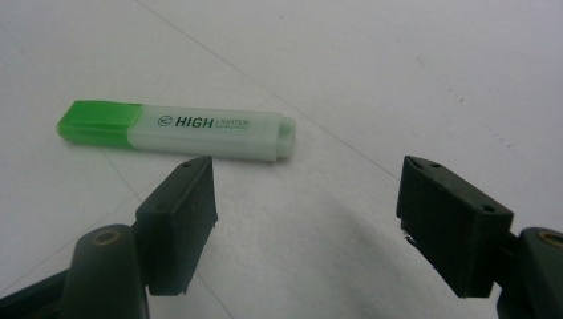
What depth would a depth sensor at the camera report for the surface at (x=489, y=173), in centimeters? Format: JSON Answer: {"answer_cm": 14.3}
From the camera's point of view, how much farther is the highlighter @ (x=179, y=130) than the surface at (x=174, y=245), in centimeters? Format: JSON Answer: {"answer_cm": 7.6}
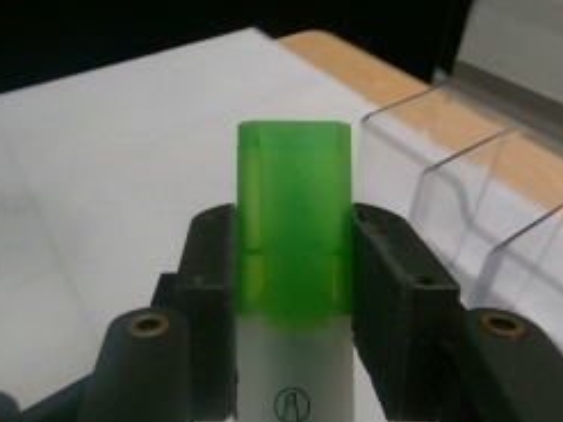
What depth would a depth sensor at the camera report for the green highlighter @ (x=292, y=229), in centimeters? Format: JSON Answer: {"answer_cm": 9.4}
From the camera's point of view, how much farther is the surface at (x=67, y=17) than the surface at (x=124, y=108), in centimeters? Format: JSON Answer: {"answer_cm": 40.2}
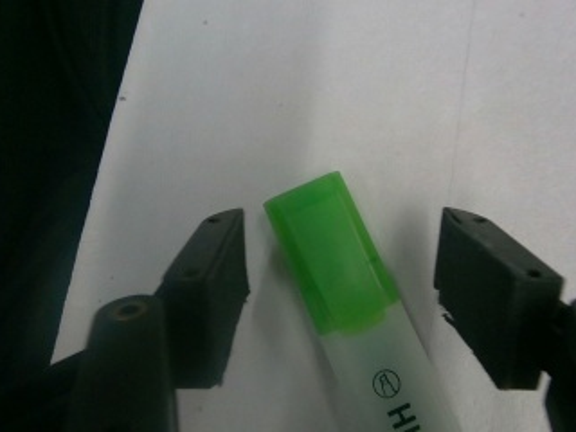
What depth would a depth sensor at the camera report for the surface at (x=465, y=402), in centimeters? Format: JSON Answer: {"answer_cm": 11.0}
